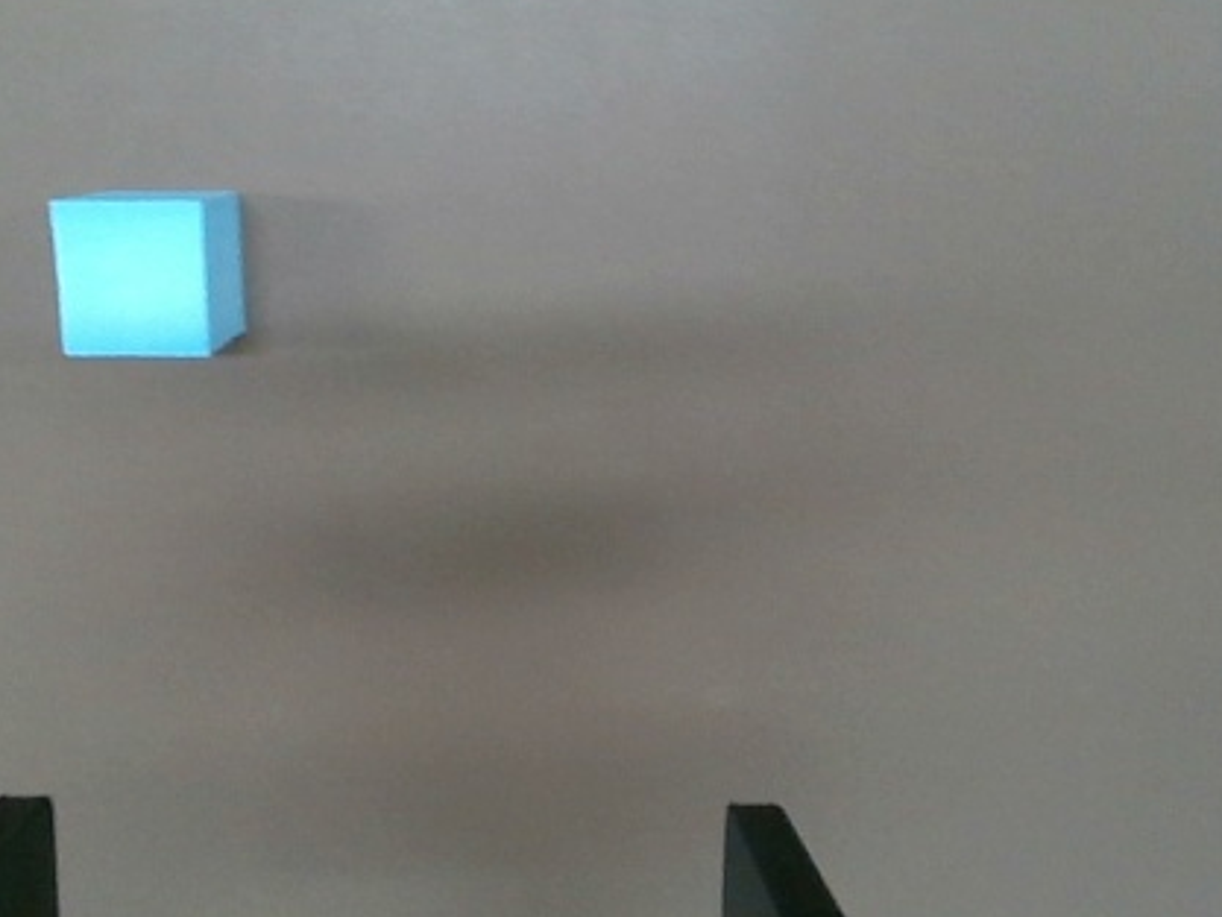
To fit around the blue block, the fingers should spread 7 cm.
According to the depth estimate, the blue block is 43 cm from the camera.
